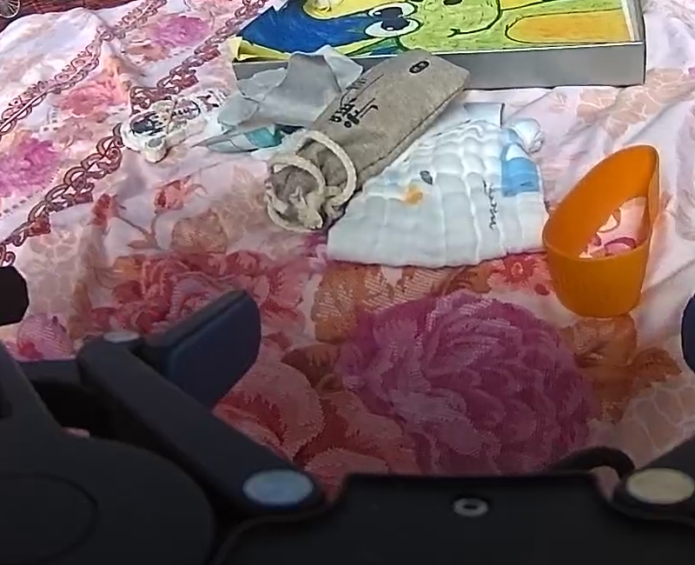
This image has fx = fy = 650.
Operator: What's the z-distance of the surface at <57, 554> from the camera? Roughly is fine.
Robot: 5 centimeters
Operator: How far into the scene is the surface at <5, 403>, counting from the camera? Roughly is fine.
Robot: 8 centimeters
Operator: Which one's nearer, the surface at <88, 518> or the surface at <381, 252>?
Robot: the surface at <88, 518>
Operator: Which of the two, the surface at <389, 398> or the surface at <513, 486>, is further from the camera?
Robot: the surface at <389, 398>
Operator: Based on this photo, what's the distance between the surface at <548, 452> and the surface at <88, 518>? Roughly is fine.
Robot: 20 centimeters
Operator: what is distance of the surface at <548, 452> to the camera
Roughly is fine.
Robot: 22 centimeters
